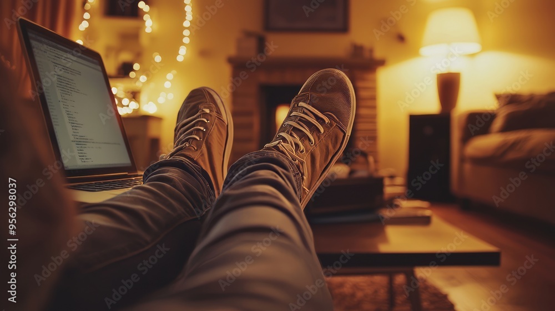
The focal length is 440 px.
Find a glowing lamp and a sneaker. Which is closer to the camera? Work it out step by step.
Glowing lamp: pixel (449, 42), depth ≈ 224.4 cm
Sneaker: pixel (317, 126), depth ≈ 76.3 cm
Comparison: 76.3 < 224.4
Closer: sneaker
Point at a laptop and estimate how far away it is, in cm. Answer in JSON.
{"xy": [79, 114], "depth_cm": 69.4}
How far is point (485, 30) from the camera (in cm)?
260.0
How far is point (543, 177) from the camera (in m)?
1.376
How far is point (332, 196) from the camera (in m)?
0.846
